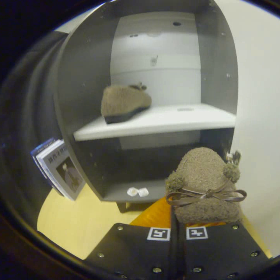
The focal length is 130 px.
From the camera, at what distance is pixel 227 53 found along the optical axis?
17.5 centimetres

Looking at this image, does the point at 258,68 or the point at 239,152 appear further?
the point at 239,152

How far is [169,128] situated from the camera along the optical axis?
0.206m

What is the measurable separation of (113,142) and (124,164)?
10.1 cm

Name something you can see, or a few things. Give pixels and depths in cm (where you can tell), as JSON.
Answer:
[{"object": "thin ribbon bow", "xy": [206, 196]}, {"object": "white shelf", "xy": [161, 120], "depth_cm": 22.3}, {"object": "floor", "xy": [83, 221]}, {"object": "cabinet", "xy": [145, 105]}]

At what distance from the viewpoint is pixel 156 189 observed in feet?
1.002

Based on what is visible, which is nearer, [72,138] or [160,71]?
[72,138]

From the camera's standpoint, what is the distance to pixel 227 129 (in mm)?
239

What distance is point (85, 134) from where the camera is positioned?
0.231 metres

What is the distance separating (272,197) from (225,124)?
182 mm

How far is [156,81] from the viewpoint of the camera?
42.1 cm

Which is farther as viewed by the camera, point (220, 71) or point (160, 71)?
point (160, 71)

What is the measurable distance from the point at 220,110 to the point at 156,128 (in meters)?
0.193

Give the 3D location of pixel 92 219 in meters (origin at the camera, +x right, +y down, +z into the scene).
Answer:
(-0.204, 0.314, 0.356)

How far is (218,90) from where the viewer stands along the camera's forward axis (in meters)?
0.269

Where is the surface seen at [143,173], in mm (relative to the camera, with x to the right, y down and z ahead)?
(8, 116, 383)

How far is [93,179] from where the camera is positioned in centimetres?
29.1

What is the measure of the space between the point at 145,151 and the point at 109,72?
1.275 ft
